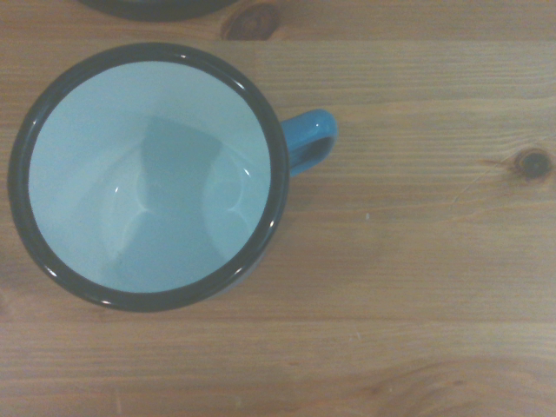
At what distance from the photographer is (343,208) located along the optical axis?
25.0cm

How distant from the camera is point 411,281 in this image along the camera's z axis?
244mm

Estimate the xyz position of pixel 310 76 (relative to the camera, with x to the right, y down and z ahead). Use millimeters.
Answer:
(17, -69, 261)

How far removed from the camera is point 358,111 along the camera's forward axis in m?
0.258

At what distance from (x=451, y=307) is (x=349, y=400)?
2.47 inches

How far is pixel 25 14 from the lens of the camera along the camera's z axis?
0.267 metres

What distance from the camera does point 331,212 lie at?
249 millimetres

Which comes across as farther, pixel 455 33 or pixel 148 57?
pixel 455 33

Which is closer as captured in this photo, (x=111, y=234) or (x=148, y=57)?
(x=148, y=57)

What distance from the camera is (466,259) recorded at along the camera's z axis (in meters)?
0.246

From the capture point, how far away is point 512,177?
0.253 metres

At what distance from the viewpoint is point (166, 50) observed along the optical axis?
0.178m

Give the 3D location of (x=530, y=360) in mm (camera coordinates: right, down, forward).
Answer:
(114, 65, 238)

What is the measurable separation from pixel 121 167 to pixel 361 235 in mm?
116

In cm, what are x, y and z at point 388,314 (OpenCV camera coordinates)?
(5.2, 4.6, 24.1)

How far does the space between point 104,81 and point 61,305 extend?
0.366ft

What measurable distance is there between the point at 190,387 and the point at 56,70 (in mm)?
166

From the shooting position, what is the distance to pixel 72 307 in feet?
0.791

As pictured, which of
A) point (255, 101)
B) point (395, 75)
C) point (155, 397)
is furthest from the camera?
point (395, 75)

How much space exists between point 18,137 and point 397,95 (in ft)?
0.562

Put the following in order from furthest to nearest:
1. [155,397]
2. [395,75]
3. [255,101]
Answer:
[395,75] > [155,397] > [255,101]

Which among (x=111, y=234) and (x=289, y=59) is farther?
(x=289, y=59)

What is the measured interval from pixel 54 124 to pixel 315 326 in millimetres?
138
